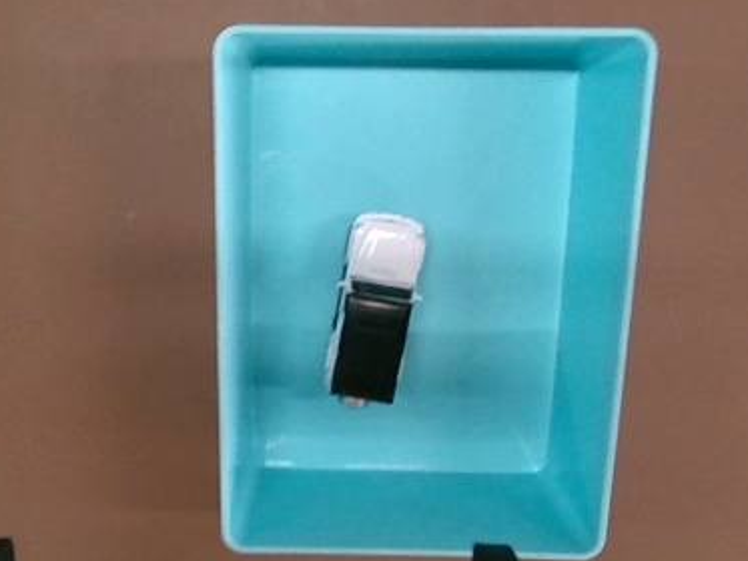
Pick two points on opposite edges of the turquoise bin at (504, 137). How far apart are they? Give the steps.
True size ≈ 31.9 cm
Edges: (431, 553), (435, 28)
Size in the image = √((435 - 431)² + (553 - 28)²) = 525 px
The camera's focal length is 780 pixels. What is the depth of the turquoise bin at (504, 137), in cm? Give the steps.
Depth = focal length × true size / size in the image = 780 × 31.9 / 525 = 47.4 cm
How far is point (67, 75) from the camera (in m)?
0.53
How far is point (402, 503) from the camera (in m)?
0.54
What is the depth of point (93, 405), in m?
0.58
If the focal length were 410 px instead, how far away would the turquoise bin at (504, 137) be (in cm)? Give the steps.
Depth = focal length × true size / size in the image = 410 × 31.9 / 525 = 24.9 cm
